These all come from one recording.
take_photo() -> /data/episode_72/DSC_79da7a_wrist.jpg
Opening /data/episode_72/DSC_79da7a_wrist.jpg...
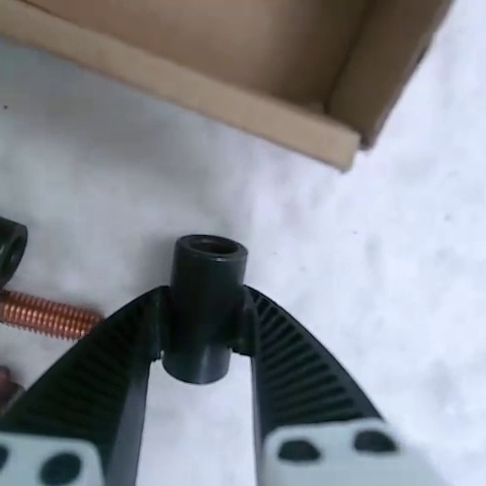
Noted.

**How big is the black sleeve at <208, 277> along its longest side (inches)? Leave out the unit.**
1.5

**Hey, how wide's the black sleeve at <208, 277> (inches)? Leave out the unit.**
0.7

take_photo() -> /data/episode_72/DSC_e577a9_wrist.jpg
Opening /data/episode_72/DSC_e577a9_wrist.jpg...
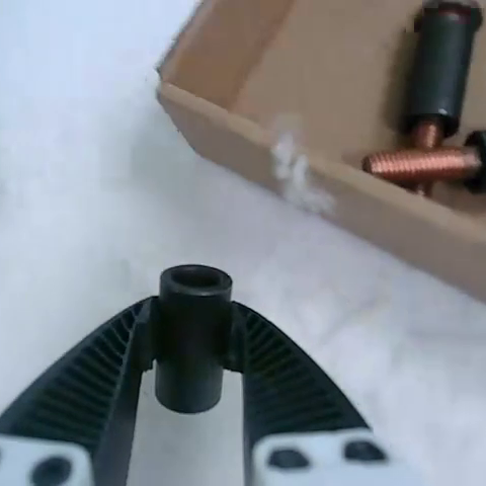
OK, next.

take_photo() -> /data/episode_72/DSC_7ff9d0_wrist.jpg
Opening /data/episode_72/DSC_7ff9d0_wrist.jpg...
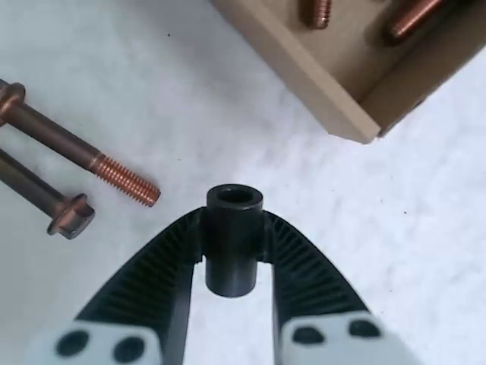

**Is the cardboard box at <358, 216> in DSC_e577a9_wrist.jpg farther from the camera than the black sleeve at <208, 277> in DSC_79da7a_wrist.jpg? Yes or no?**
yes

